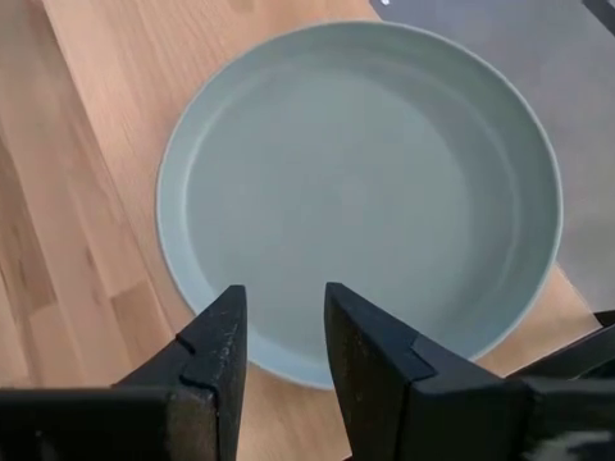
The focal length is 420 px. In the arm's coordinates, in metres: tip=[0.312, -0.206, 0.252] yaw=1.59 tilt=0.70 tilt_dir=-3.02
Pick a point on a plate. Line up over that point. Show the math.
Plate: pixel (360, 172)
Spot straight below the gripper: (285, 336)
Gap right in the image ≈ 0.042 m
Gap up in the image ≈ 0.084 m
Image right, in the arm's axes = (cos(yaw), sin(yaw)) = (cos(1.59), sin(1.59)) = (-0.019, 1.000)
Image up, in the arm's axes = (-sin(yaw), cos(yaw)) = (-1.000, -0.019)
Move = gap right × image right + gap up × image up = 0.042 × (-0.019, 1.000) + 0.084 × (-1.000, -0.019) = (-0.085, 0.040) m
Target = tip + move = (0.312, -0.206) + (-0.085, 0.040) = (0.227, -0.166) m
Distance to move = √((-0.085)² + 0.040²) = 0.094 m
Already lined up (within 0.02 m)? 0.094 ≥ 0.02, so no
